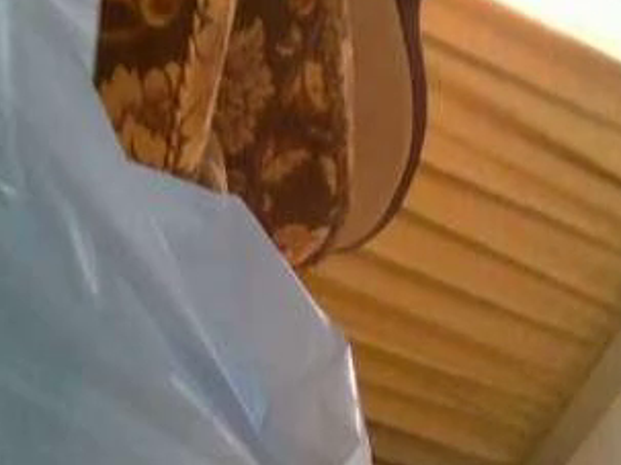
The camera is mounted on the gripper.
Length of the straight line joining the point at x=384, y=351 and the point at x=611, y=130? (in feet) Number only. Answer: 3.9
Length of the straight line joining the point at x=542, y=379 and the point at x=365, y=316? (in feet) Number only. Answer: 2.8
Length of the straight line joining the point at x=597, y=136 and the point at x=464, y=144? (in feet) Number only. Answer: 1.6
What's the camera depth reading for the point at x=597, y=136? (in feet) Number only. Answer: 8.4
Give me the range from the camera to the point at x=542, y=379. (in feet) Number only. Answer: 10.2
